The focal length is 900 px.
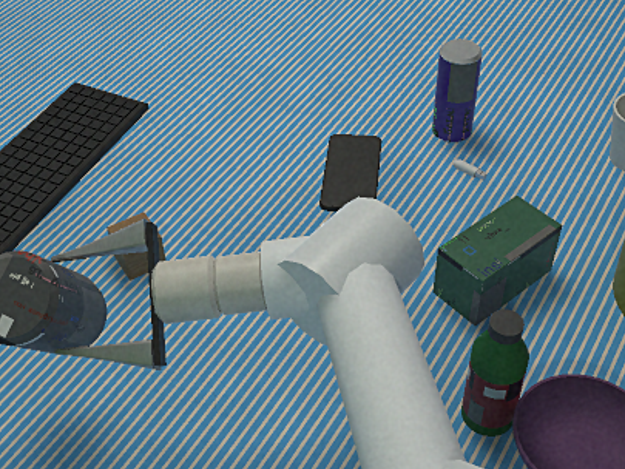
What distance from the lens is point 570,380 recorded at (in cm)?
89.6

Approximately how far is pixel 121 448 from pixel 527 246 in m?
0.472

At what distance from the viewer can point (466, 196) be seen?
3.722 feet

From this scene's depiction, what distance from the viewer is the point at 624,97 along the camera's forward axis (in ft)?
3.756

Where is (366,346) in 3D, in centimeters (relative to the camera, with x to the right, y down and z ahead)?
(3.9, 8.2, 66.1)

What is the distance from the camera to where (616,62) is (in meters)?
1.327

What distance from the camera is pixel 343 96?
1.285 meters

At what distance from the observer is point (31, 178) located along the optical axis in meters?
1.148

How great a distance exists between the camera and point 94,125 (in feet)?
4.009

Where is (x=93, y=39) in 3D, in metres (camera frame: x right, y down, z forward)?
(-0.350, -0.312, 1.404)

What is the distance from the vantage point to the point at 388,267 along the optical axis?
29.16 inches
